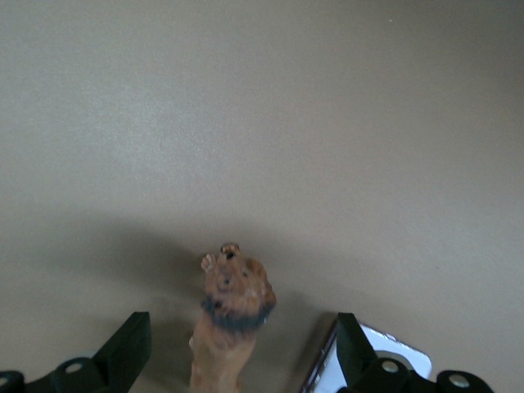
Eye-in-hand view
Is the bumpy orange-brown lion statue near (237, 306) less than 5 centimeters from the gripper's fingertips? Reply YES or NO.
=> YES
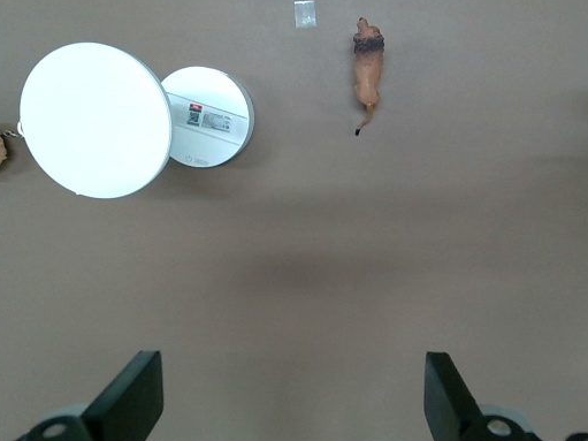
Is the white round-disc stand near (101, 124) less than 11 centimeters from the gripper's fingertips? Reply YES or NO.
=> NO
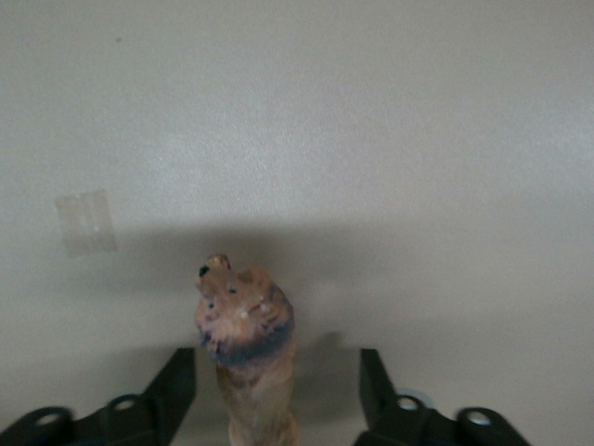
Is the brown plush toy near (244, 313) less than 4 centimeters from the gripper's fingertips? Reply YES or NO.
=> NO
